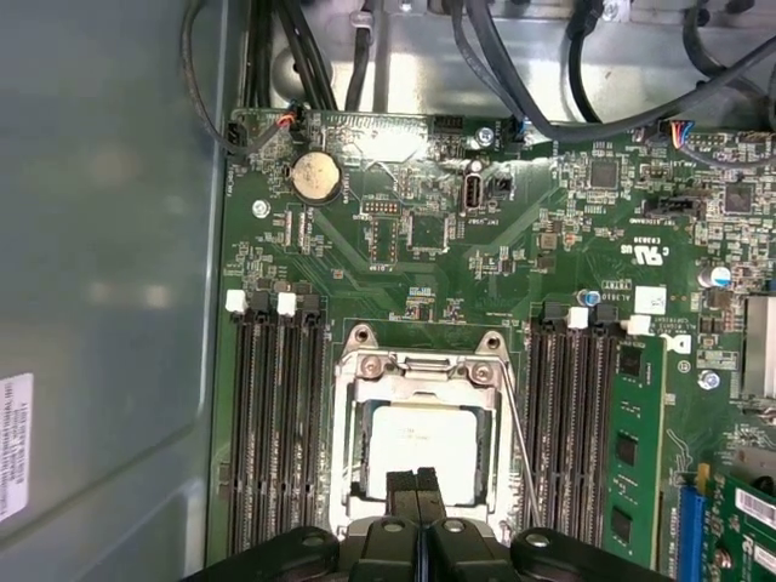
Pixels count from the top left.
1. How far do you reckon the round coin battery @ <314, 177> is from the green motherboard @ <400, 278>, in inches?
about 2.2 in
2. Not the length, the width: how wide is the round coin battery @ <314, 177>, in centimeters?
about 2.2 cm
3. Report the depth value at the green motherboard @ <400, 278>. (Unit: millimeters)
about 206 mm
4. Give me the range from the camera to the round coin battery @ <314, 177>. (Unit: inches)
about 7.9 in
